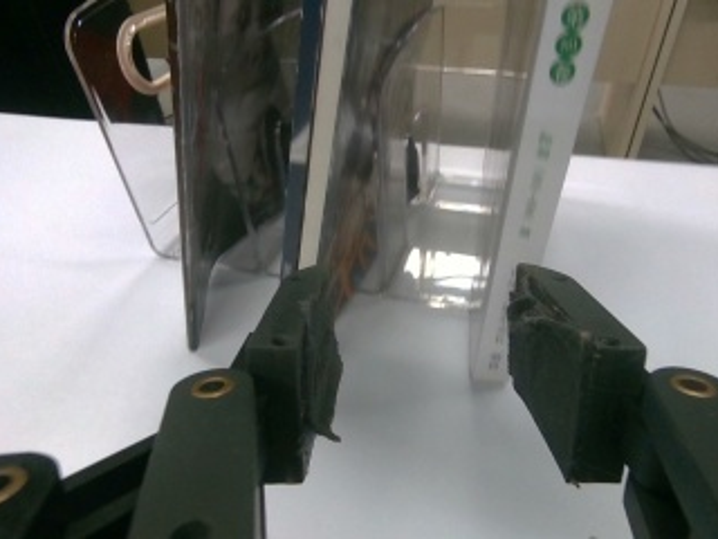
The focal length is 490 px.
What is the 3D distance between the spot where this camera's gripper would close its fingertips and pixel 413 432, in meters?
0.12

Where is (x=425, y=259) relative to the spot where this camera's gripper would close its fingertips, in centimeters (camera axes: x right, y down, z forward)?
(2.8, -1.3, 19.1)

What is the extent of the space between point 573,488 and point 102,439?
0.671 ft

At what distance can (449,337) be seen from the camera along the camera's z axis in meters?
0.25

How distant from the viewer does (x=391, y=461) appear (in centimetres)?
20.4

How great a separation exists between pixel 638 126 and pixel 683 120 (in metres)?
0.42

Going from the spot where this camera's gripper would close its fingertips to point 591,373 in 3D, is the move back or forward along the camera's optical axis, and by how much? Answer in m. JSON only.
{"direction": "back", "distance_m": 0.043}

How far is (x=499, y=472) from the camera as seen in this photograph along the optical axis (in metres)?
0.20

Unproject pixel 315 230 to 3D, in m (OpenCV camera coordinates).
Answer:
(-0.016, -0.015, 0.182)

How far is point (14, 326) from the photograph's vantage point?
28.8cm

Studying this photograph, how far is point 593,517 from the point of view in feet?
0.58

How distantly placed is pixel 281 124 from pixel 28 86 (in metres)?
1.48

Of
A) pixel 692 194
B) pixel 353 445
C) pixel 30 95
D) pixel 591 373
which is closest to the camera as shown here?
pixel 591 373

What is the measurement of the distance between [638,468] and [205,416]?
0.197ft

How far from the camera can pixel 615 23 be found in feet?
4.12

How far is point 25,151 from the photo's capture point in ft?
1.54

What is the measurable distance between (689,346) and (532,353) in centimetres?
20.9

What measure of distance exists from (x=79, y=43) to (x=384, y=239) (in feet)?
0.61

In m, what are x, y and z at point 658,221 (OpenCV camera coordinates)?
(0.204, -0.033, 0.322)

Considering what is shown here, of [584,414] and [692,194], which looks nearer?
[584,414]

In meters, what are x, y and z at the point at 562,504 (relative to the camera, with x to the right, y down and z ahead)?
(0.078, 0.090, 0.183)

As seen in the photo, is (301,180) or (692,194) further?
(692,194)

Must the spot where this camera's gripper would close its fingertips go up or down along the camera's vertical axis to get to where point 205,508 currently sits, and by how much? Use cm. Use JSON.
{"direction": "down", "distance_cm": 1.7}

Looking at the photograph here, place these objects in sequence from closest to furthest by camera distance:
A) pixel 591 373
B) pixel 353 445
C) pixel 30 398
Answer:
pixel 591 373, pixel 353 445, pixel 30 398

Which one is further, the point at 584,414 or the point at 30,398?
the point at 30,398

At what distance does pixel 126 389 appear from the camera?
0.25 meters

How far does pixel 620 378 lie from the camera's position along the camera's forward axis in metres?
0.07
